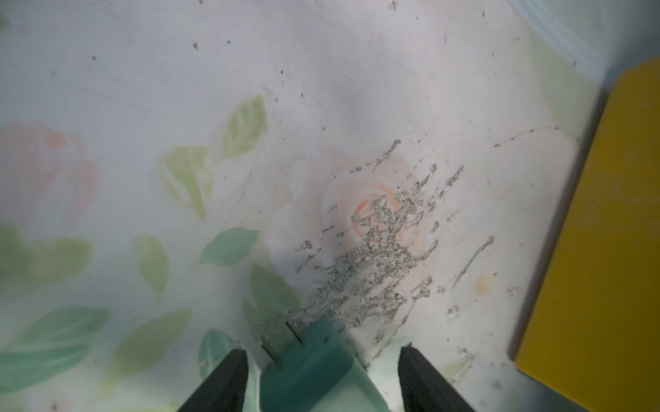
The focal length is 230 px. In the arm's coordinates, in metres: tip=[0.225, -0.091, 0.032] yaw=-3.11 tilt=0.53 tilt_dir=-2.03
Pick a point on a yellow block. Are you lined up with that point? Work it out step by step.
Yellow block: at (590, 348)
Going straight down, the gripper lands at: (312, 325)
Error right in the picture ~ 0.142 m
Error up in the picture ~ -0.013 m
Picture right, in the arm's axes = (cos(yaw), sin(yaw)) = (cos(-3.11), sin(-3.11)) = (-1.000, -0.032)
Picture up, in the arm's axes = (-sin(yaw), cos(yaw)) = (0.032, -1.000)
Move = error right * picture right + error up * picture up = 0.142 * (-1.000, -0.032) + (-0.013) * (0.032, -1.000) = (-0.142, 0.008) m
New position = tip + move = (0.225, -0.091) + (-0.142, 0.008) = (0.083, -0.083) m
Length of the move = sqrt((-0.142)**2 + 0.008**2) = 0.142 m
Lined up (within 0.02 m)? 0.142 >= 0.02, so no
